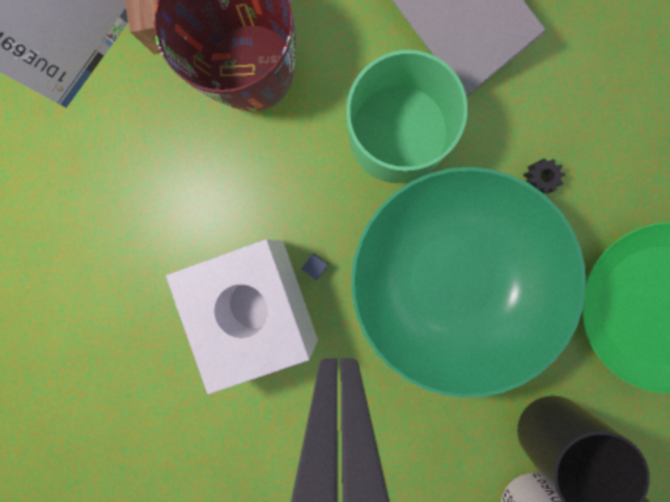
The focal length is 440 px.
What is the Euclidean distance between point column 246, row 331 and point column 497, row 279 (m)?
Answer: roughly 0.24 m
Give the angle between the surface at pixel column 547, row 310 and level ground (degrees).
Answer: roughly 54 degrees
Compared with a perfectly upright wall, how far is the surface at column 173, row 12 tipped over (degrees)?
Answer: roughly 5 degrees
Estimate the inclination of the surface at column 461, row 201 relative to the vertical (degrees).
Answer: roughly 45 degrees
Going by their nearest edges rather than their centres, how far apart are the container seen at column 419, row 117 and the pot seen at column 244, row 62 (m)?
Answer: roughly 0.06 m
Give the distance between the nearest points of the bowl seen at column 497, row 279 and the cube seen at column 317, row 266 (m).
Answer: roughly 0.04 m
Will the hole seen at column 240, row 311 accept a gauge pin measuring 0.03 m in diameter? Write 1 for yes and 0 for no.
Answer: 1
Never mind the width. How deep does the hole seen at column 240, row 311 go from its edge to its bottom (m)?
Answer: roughly 0.04 m
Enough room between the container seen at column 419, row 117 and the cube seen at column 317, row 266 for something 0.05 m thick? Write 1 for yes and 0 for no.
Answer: 1
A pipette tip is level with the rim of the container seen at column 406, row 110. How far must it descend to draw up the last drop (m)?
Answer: roughly 0.07 m
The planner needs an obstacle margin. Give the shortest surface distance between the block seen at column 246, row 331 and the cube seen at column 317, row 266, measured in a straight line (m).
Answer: roughly 0.01 m
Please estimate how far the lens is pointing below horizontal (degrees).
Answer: roughly 87 degrees
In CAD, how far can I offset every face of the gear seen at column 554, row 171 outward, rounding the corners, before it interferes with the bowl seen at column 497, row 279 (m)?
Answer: roughly 0.03 m
